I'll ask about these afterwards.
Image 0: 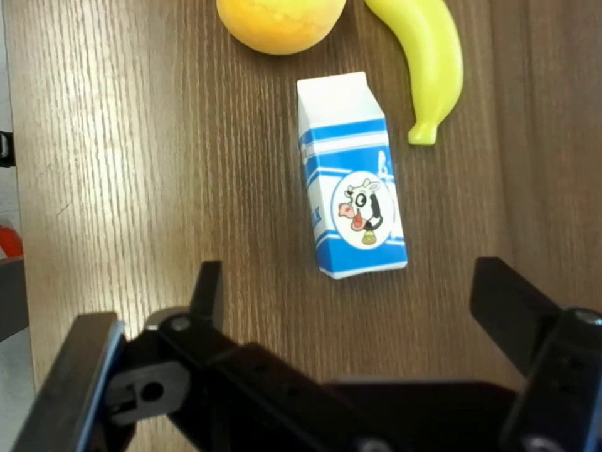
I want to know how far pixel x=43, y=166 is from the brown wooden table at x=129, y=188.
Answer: 5.0 cm
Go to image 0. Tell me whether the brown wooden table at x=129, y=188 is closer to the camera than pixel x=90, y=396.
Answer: nope
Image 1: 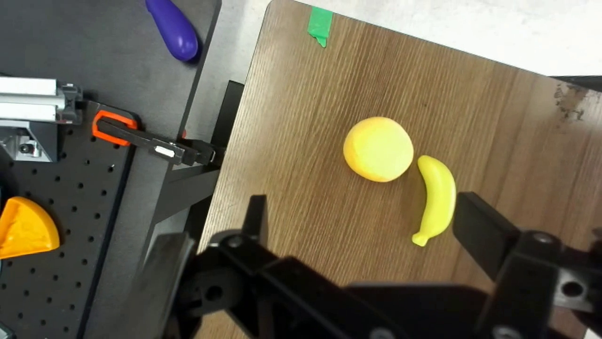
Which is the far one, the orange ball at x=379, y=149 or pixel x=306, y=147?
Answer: pixel x=306, y=147
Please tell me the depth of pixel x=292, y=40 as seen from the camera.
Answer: 38.3 cm
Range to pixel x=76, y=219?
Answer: 36.6 cm
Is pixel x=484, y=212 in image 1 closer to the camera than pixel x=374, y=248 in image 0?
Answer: yep
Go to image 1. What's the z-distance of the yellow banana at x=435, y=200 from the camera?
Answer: 37.3 cm
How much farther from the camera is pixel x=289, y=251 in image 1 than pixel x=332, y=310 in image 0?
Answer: 11.7 cm
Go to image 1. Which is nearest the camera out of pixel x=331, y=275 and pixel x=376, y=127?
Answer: pixel x=376, y=127
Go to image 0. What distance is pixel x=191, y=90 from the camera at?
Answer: 26.6 cm
